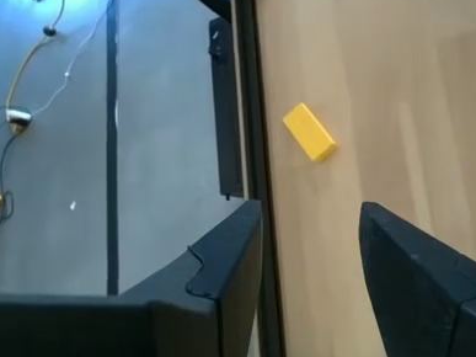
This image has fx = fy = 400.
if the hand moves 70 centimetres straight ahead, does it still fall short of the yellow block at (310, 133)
No
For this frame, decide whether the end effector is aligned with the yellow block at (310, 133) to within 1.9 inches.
No
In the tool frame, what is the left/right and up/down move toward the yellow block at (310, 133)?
Right by 2.4 centimetres and down by 6.9 centimetres
